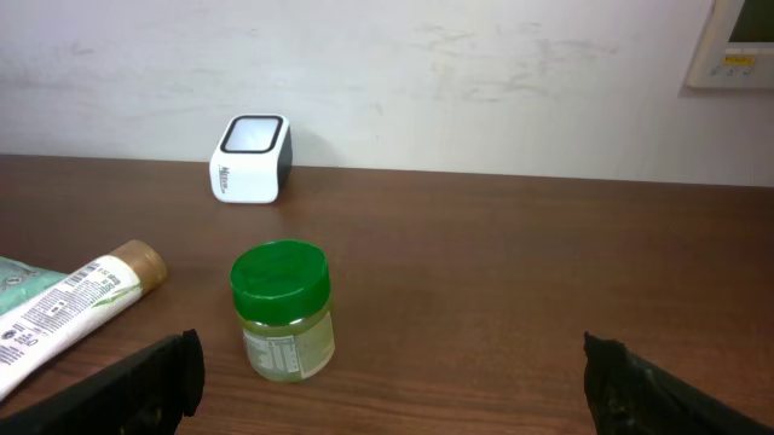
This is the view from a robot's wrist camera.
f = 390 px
[INFO] tool tip to the jar (meters): 0.18
[INFO] tool tip to the white tube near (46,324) (meters): 0.32
